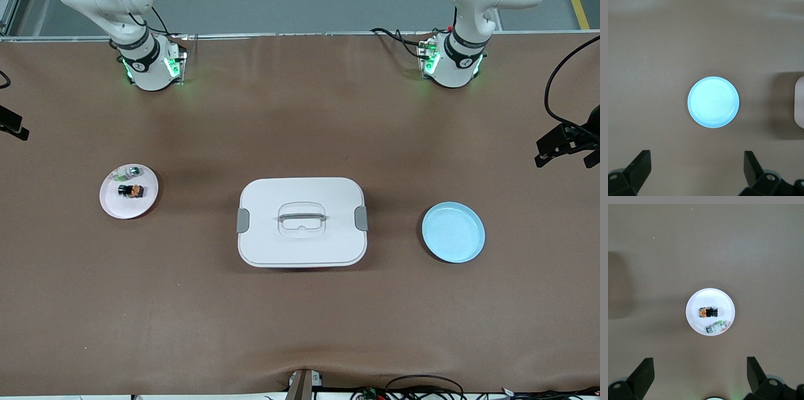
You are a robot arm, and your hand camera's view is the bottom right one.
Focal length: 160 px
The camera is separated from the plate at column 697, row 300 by 0.598 metres.
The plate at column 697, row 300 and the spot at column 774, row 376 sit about 0.455 metres from each other.
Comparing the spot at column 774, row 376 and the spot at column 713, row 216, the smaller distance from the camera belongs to the spot at column 713, row 216.
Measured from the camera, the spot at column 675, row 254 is 0.579 metres away.
